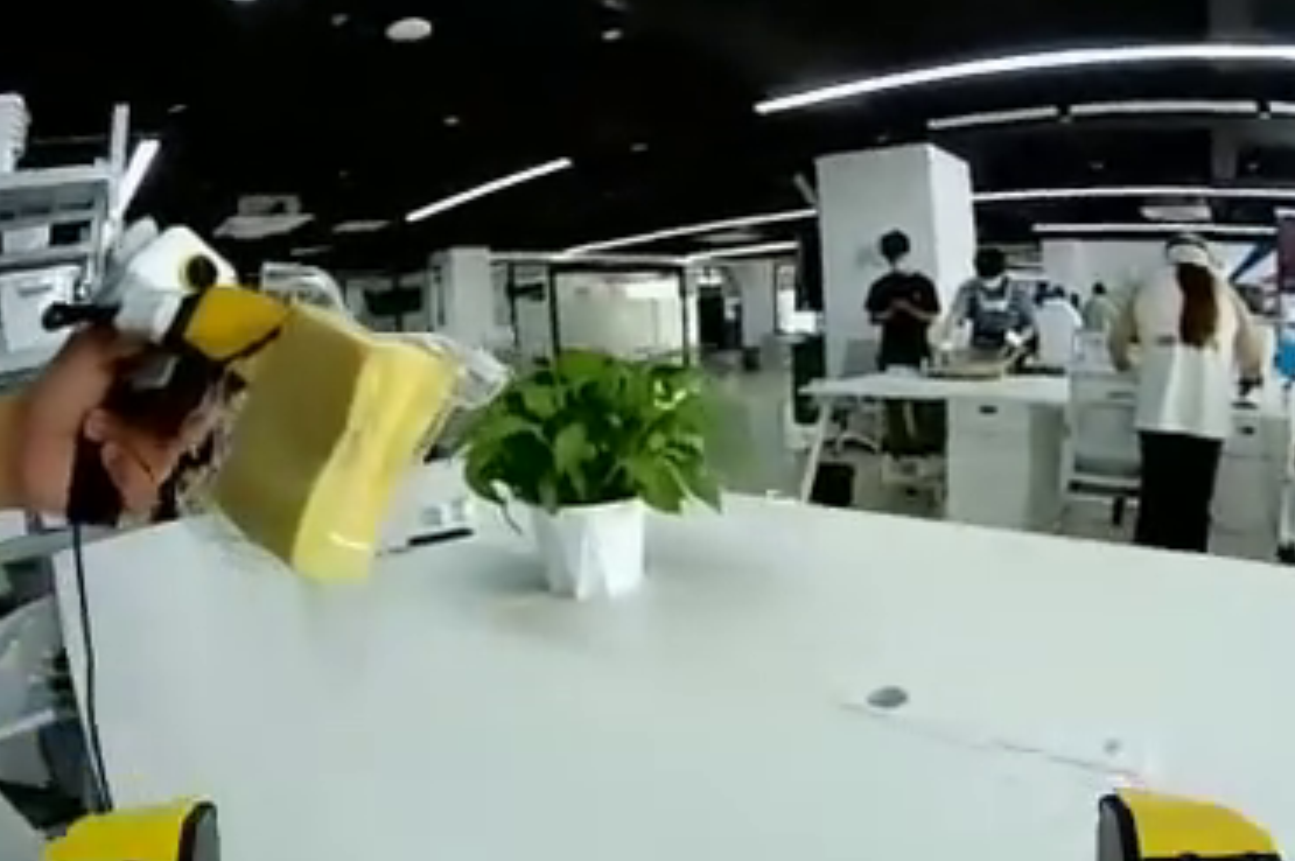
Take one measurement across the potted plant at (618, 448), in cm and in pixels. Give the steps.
Actual span ~ 26.7 cm
Opposite edges: (533, 515), (701, 384)
Span in pixels = sqrt((701 - 533)**2 + (515 - 384)**2) = 213 px
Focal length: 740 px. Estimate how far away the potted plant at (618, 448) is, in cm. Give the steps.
Depth = focal length * actual span / span in pixels = 740 * 26.7 / 213 = 92.8 cm
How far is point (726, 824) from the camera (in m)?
0.483
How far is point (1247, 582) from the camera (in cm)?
75.0
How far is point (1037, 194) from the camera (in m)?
5.825
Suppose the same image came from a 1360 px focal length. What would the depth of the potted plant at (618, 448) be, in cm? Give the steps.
Depth = focal length * actual span / span in pixels = 1360 * 26.7 / 213 = 170.5 cm
